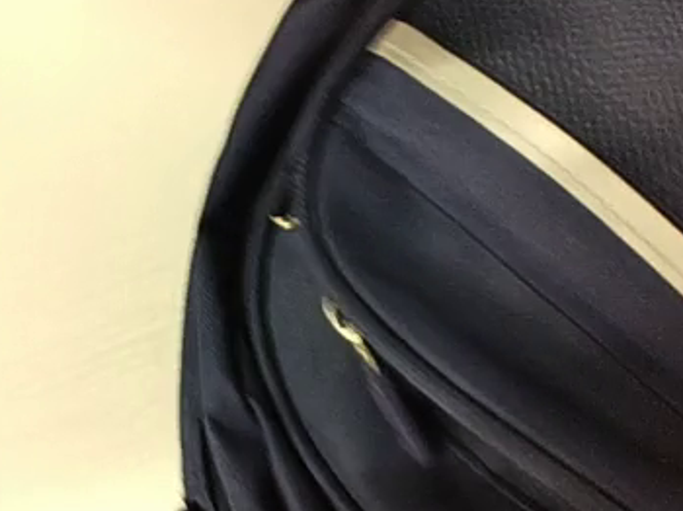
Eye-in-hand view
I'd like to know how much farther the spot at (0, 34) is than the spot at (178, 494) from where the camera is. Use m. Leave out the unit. 0.073
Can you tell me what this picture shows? It's a slightly blurry close-up of a dark navy bag with zips and a pale stripe, set against a plain cream-coloured surface.
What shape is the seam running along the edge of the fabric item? It is a long, smooth curve.
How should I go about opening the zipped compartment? Hold the fabric steady and draw the zip's pull tab gently along the curved track so it doesn't snag.
